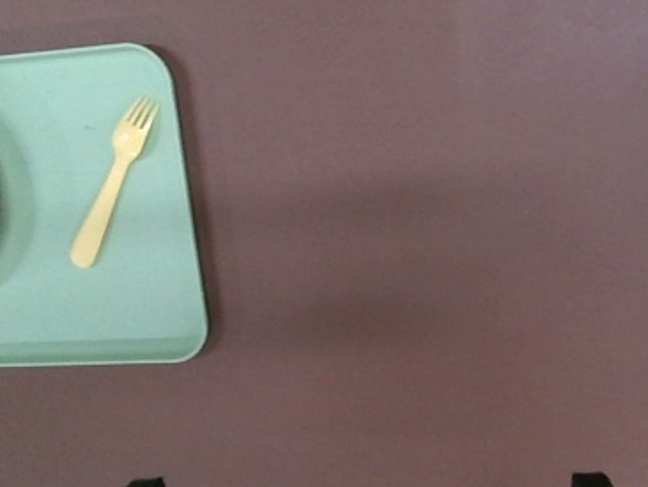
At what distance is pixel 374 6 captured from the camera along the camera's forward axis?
1.648 ft

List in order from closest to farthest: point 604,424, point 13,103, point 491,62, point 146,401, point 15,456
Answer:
point 491,62 < point 604,424 < point 13,103 < point 146,401 < point 15,456

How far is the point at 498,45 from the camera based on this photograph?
0.486 metres

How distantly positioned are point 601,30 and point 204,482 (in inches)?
20.17

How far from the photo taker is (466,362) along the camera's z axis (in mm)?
552

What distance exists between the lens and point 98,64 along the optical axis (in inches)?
22.39

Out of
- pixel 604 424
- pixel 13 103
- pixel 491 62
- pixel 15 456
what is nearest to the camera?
pixel 491 62

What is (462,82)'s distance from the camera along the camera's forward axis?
499 mm

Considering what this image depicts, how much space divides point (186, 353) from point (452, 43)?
339mm

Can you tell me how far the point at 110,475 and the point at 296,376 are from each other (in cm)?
21.7

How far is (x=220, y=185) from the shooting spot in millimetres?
569

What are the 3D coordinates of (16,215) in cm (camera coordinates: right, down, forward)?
(-25.9, -2.4, 62.3)

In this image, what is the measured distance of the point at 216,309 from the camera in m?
0.599

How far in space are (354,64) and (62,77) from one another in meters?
0.240

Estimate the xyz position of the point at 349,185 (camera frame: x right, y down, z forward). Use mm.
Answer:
(21, -46, 541)

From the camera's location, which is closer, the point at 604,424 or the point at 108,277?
the point at 604,424

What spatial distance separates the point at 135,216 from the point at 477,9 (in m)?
0.322

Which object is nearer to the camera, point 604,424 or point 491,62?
point 491,62

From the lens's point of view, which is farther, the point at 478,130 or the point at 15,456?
the point at 15,456

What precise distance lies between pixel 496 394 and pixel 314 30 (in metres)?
0.322

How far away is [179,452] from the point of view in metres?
0.644

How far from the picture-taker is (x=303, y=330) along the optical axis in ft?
1.910

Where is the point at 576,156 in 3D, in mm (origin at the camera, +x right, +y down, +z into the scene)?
(187, -65, 490)
